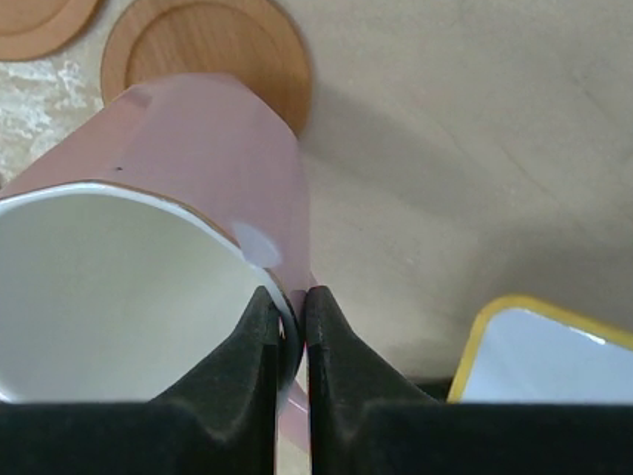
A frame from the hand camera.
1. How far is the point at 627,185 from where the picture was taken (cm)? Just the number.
29
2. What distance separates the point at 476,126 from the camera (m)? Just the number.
0.27
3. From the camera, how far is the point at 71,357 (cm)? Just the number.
16
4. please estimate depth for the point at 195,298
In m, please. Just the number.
0.19
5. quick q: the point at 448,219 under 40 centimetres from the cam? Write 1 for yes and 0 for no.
1
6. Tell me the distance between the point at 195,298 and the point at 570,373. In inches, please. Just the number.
7
